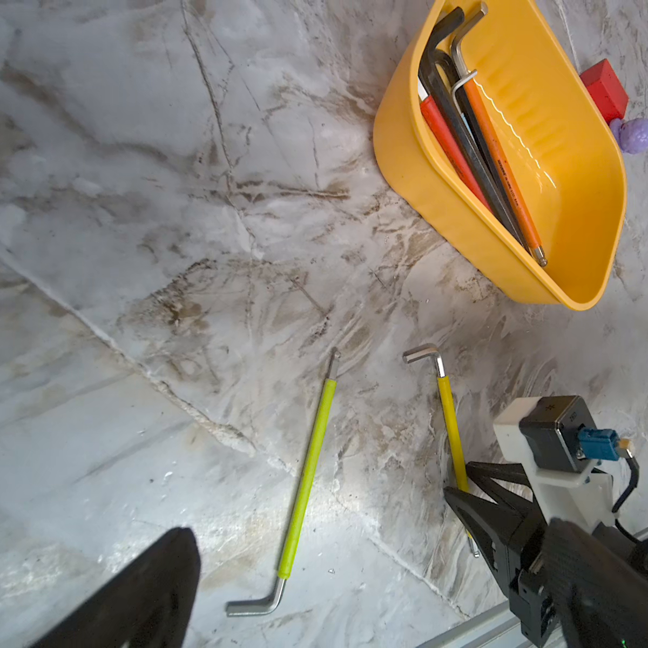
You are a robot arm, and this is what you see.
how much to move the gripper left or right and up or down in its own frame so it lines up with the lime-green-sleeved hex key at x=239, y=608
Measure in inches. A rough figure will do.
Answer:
You'd move 3 inches left and 6 inches down.
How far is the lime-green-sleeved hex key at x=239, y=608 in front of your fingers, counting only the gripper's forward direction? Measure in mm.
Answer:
66 millimeters.
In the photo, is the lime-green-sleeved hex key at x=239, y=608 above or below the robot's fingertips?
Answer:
The lime-green-sleeved hex key at x=239, y=608 appears below the robot's fingertips in the photo.
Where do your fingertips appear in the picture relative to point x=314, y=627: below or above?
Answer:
In the picture, the fingertips are above point x=314, y=627.
